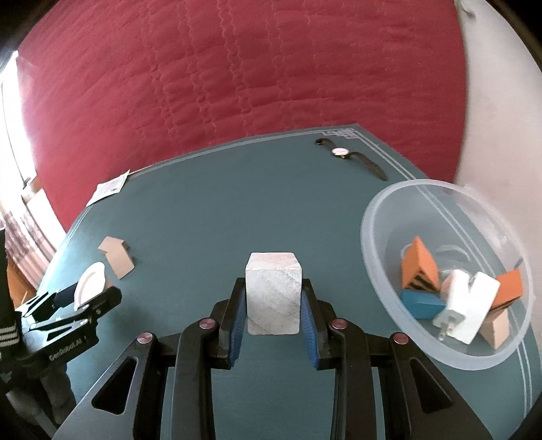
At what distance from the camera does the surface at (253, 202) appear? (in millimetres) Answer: 281 mm
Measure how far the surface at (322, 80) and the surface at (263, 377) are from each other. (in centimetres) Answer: 56.2 cm
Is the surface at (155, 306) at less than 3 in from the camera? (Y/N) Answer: N
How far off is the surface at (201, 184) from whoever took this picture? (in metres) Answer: 0.343 m
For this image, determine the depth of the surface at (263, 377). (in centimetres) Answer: 12.7 cm
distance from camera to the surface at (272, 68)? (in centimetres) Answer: 38.2 cm
